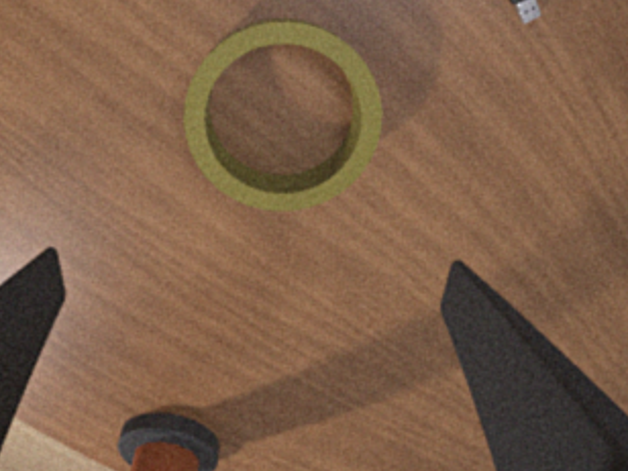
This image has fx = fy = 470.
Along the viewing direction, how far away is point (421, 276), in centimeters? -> 30.3cm.
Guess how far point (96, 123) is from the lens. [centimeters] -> 23.0cm.
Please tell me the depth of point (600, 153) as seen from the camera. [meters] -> 0.270m.
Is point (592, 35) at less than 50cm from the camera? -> Yes.
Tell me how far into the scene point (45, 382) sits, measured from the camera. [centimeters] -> 33.6cm.
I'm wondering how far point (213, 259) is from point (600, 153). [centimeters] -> 26.3cm.
